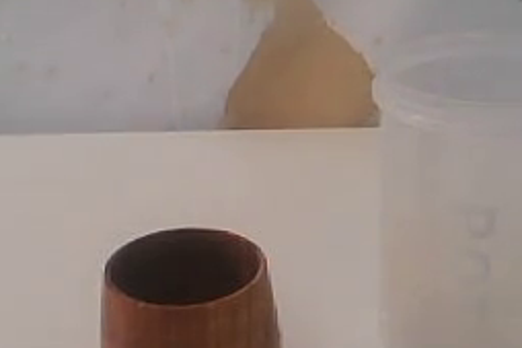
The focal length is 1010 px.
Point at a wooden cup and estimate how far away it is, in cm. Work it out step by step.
Pixel: (188, 326)
Opposite edges: (101, 343), (275, 311)
Size in pixels = sqrt((275 - 101)^2 + (343 - 311)^2) = 177 px
Real size: about 6.9 cm
Distance = focal length * real size / size in pixels = 1010 * 6.9 / 177 = 39.4 cm
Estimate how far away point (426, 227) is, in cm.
40.8
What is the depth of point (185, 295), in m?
0.433
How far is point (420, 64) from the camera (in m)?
0.423
